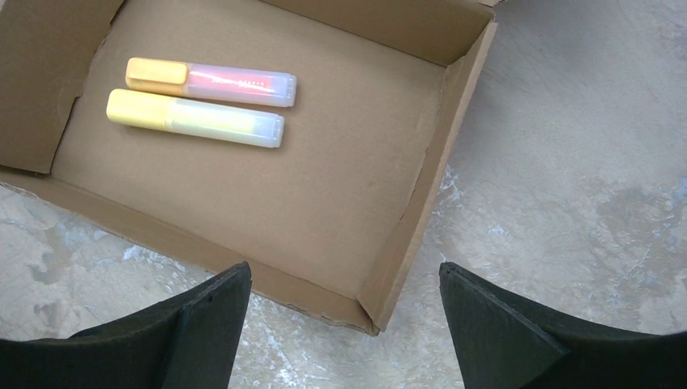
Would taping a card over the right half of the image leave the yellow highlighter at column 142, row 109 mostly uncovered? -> yes
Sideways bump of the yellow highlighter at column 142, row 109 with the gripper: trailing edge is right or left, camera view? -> right
